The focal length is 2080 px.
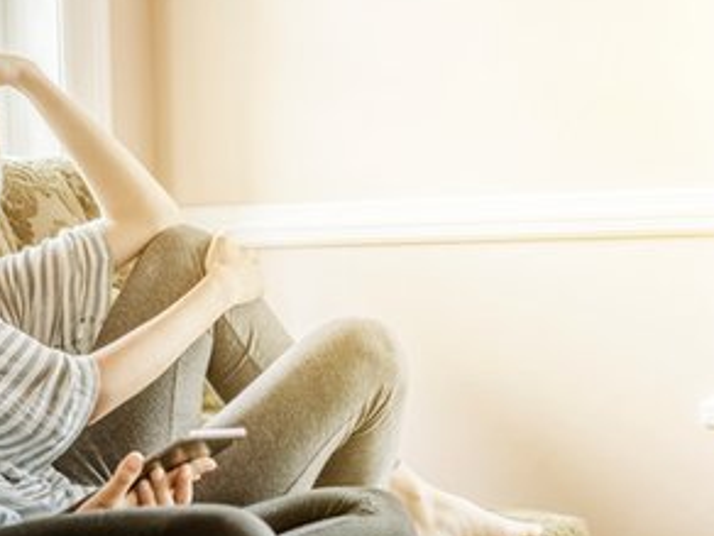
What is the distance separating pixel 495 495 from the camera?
365cm

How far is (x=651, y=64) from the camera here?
11.4 ft

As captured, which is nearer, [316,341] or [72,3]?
[316,341]

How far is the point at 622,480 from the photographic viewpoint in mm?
3549

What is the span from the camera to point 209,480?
245cm

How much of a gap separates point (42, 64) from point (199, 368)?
1.19 m

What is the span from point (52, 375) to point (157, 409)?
0.90 feet

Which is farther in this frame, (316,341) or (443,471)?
(443,471)

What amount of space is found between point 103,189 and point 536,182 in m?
1.02

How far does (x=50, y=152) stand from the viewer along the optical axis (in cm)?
371

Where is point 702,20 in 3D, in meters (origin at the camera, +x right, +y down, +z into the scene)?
(0.56, -0.40, 3.43)

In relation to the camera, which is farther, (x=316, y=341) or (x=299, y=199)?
(x=299, y=199)

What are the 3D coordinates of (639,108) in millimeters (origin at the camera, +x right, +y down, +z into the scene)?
(467, -264, 3492)

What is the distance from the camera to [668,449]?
3.51 meters

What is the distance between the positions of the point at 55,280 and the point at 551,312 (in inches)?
45.4

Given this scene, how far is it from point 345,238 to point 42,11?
69cm

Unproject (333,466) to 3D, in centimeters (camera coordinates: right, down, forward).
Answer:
(-3, 25, 268)

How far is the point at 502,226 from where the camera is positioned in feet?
11.8

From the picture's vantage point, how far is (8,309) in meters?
2.66

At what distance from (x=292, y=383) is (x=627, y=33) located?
3.98 feet

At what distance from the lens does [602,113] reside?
352 centimetres
